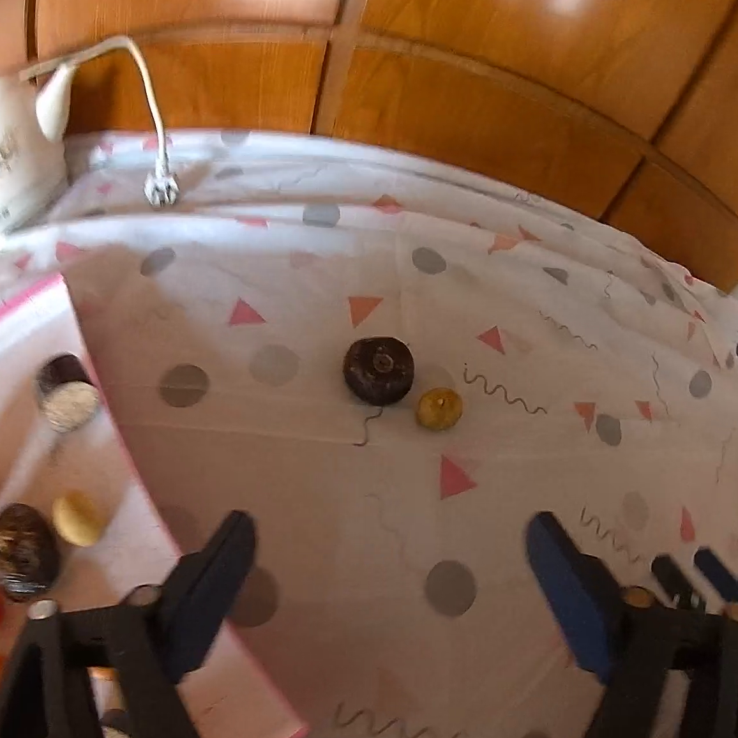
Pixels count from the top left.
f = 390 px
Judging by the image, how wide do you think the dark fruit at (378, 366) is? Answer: About 4.1 cm, judging by the image.
